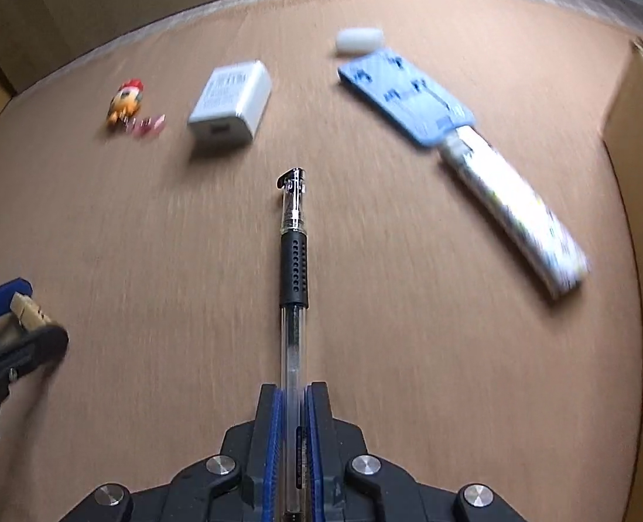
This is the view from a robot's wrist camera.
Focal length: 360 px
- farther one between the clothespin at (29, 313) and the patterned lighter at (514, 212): the clothespin
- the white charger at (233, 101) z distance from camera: 6.8 in
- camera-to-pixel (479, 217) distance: 5.6 in
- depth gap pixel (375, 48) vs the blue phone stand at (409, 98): 1.1 in
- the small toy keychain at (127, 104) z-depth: 8.7 in
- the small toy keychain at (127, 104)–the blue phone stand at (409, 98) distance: 7.6 in
